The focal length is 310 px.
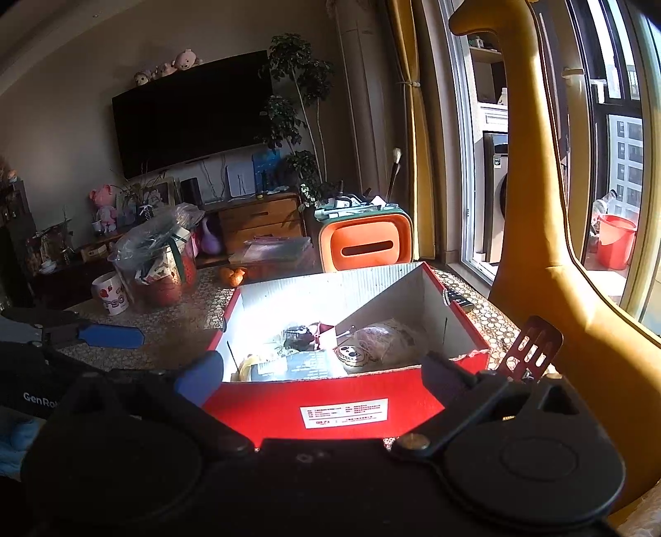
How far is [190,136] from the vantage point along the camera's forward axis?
1.817 metres

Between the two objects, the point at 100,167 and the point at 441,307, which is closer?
the point at 441,307

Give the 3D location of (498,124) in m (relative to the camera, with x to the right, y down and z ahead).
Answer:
(1.034, -0.932, 1.438)

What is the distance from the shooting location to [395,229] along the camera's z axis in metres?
0.582

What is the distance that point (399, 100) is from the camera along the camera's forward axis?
1.484 meters

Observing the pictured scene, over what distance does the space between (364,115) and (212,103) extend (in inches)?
40.21

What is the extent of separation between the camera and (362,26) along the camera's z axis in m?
1.333

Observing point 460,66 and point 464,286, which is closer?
point 464,286

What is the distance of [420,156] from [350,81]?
0.640 meters

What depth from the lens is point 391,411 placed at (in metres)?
0.270

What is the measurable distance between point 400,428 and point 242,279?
0.533m

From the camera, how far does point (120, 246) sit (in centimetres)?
61.3

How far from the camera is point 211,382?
11.0 cm

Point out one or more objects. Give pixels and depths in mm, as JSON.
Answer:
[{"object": "slotted spatula", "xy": [533, 347], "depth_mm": 279}, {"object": "mug", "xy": [112, 293], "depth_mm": 643}]

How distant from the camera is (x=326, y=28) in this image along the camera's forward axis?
5.168 ft

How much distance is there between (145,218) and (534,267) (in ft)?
7.193

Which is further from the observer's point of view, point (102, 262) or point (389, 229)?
point (102, 262)

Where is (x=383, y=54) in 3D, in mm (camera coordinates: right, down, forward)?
(349, -1333, 1418)
